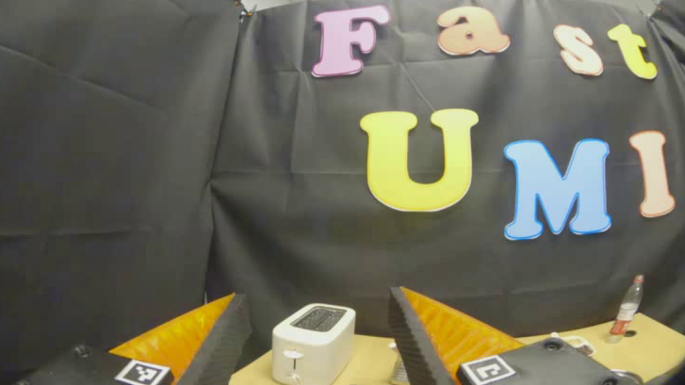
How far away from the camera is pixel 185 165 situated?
34.20 inches

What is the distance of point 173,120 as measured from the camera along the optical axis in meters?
0.825

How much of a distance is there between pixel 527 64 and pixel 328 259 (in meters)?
0.989

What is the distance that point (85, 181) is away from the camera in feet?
1.745

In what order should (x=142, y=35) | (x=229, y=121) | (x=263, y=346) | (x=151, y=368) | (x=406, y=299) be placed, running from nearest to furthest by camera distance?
(x=151, y=368)
(x=406, y=299)
(x=142, y=35)
(x=263, y=346)
(x=229, y=121)

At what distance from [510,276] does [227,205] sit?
3.067 feet

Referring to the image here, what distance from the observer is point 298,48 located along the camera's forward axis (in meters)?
1.080

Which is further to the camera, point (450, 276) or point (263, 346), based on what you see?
point (263, 346)

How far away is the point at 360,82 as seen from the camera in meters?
0.977

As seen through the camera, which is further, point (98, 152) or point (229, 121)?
point (229, 121)

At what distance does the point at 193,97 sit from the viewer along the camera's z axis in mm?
909

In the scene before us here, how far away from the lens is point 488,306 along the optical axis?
746 mm

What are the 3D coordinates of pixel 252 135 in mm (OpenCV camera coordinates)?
(-317, -229, 1016)

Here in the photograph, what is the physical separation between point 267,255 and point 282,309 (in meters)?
0.217

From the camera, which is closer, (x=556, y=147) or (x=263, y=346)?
(x=556, y=147)

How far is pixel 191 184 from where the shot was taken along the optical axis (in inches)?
35.17

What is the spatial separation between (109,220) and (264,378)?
1.897 ft

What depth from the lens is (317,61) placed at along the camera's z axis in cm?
104.5

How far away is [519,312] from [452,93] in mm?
796

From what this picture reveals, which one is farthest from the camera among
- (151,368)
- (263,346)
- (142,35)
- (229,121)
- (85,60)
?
(229,121)

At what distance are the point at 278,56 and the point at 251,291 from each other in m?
1.025

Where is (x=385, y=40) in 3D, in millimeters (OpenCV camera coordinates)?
(177, -634, 985)

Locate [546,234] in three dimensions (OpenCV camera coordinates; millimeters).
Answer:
(595, 156, 727)
